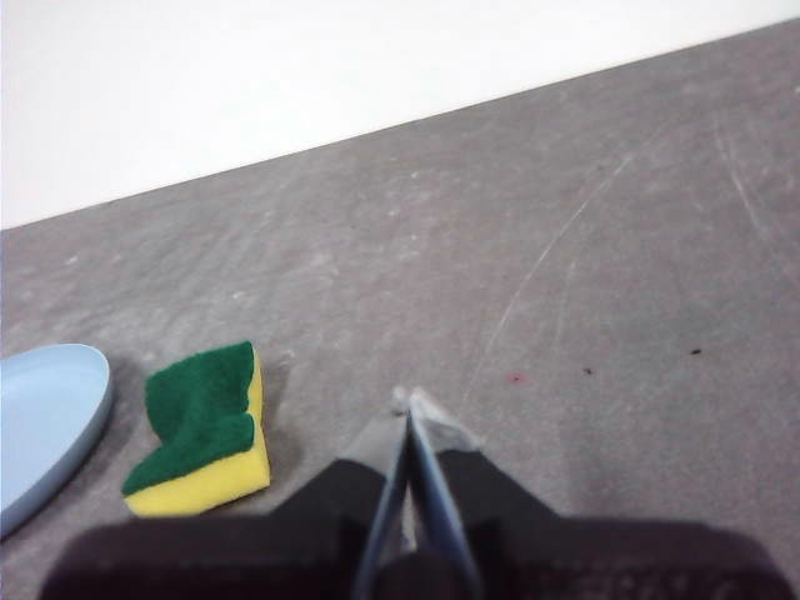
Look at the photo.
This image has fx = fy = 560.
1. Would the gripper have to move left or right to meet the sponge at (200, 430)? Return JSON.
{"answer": "left"}
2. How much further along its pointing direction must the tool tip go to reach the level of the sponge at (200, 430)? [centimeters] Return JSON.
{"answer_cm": 13.1}
